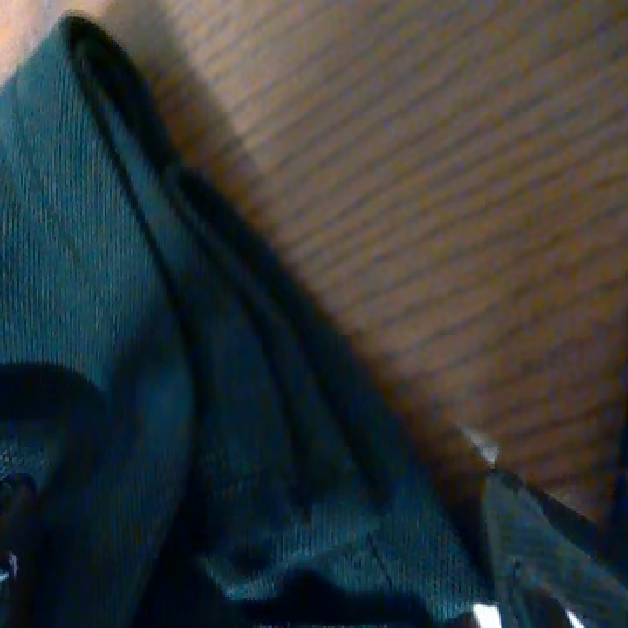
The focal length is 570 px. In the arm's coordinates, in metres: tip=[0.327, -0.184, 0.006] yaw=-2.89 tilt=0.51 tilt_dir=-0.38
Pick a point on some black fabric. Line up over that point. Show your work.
Black fabric: at (74, 339)
Going straight down, the gripper lands at: (275, 497)
Gap right in the image ≈ -0.042 m
Gap up in the image ≈ 0.027 m
Image right, in the arm's axes = (cos(yaw), sin(yaw)) = (cos(-2.89), sin(-2.89)) = (-0.969, -0.249)
Image up, in the arm's axes = (-sin(yaw), cos(yaw)) = (0.249, -0.969)
Move = gap right × image right + gap up × image up = -0.042 × (-0.969, -0.249) + 0.027 × (0.249, -0.969) = (0.047, -0.016) m
New position = tip + move = (0.327, -0.184) + (0.047, -0.016) = (0.374, -0.200) m
Length of the move = √(0.047² + (-0.016)²) = 0.050 m
Already lined up (within 0.02 m)? 0.050 ≥ 0.02, so no
